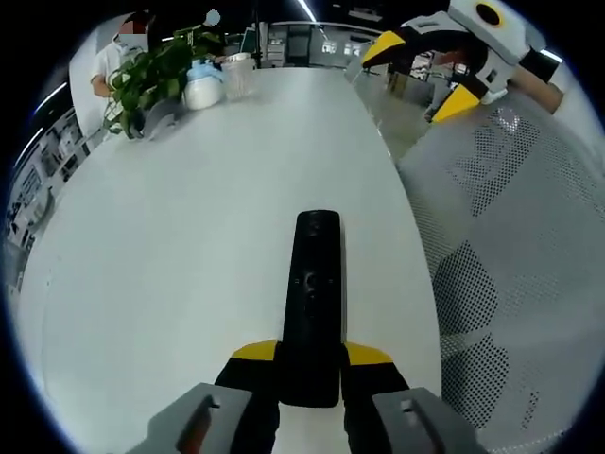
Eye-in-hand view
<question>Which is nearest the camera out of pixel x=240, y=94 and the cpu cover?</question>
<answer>No cpu cover visible.</answer>
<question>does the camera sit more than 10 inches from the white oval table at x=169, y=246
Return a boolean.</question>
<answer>False</answer>
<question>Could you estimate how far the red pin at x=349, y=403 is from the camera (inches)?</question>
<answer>Not in this picture.</answer>
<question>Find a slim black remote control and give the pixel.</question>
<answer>x=311, y=304</answer>
